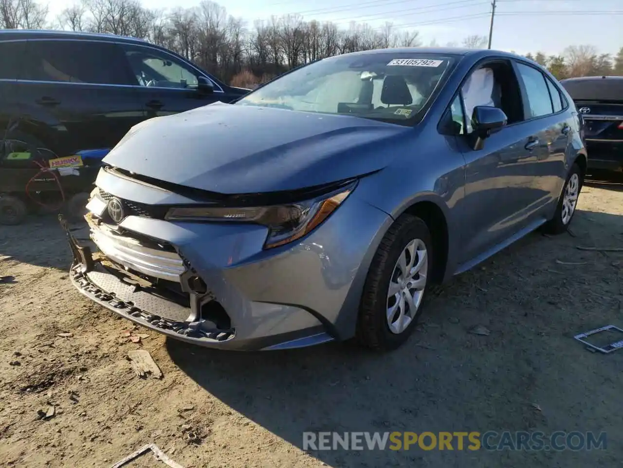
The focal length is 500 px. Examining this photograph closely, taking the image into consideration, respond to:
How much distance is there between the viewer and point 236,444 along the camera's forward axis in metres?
2.12

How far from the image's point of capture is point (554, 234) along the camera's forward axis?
5074mm

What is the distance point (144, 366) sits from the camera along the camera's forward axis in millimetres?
2645

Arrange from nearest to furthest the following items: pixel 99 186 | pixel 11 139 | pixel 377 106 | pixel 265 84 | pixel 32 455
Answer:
1. pixel 32 455
2. pixel 99 186
3. pixel 377 106
4. pixel 265 84
5. pixel 11 139

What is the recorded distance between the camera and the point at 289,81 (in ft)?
12.7

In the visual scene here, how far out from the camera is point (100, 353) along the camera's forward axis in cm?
274

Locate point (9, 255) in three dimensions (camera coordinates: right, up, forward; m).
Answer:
(-2.54, -0.18, 4.22)

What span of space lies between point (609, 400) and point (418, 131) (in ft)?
5.52

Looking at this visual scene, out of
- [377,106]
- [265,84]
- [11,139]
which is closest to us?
[377,106]

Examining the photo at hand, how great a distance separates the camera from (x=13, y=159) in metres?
4.90

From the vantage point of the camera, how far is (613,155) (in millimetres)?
7113

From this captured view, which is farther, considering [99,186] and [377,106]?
[377,106]

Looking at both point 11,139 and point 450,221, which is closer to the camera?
point 450,221

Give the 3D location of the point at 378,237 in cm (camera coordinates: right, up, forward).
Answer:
(32, -2, 242)

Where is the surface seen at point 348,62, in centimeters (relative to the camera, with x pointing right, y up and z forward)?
(28, 127, 371)

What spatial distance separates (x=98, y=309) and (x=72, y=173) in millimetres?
2398

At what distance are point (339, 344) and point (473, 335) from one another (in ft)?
2.79

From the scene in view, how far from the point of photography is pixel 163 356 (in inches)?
108

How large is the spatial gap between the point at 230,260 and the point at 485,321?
6.37ft

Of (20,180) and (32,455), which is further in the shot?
(20,180)

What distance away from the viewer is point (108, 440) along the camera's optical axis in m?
2.12

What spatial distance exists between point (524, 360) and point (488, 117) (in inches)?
56.8

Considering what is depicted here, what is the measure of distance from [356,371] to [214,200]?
3.89ft
